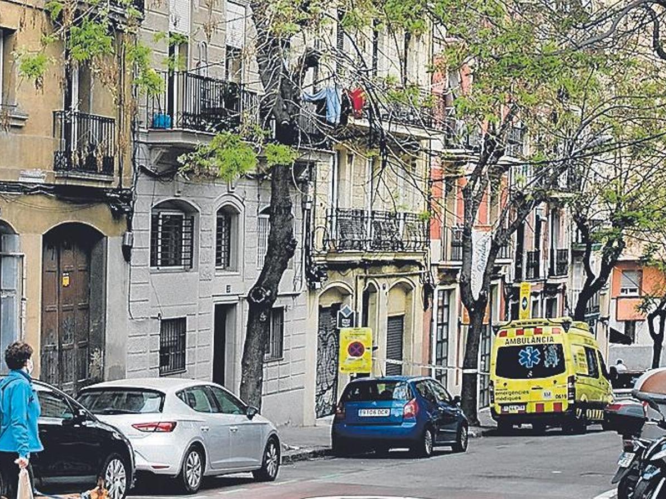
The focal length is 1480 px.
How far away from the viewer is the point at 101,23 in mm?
21795

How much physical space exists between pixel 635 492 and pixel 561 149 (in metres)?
24.5

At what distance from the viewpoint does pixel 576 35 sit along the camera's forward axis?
18.6m

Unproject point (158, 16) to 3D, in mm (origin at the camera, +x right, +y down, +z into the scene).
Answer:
(-3306, -4421, 28013)

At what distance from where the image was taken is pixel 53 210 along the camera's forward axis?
24859mm

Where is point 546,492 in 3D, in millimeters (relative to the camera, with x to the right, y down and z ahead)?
(2850, 3250, 19684)

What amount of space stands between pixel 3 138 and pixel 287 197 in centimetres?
486

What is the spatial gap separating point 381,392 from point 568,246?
3262 centimetres

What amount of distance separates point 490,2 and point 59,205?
909 centimetres

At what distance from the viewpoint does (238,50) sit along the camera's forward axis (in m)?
30.3

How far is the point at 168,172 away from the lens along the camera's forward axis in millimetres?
28089

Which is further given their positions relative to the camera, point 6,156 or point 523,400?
point 523,400

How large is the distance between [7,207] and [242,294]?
31.1 ft

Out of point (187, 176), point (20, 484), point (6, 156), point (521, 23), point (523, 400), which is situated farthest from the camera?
point (523, 400)

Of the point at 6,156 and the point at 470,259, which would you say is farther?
the point at 470,259

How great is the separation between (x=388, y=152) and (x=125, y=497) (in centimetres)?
895

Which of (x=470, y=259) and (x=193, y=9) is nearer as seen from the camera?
(x=193, y=9)

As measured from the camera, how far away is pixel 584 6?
18.7 metres

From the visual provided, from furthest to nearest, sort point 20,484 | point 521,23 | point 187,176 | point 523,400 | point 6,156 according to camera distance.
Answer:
point 523,400, point 187,176, point 6,156, point 521,23, point 20,484

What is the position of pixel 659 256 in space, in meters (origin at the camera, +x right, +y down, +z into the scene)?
(13.27, 0.28, 59.84)

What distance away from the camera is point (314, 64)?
79.7 ft

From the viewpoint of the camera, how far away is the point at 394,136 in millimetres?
33860

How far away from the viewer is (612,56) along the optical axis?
19252 mm
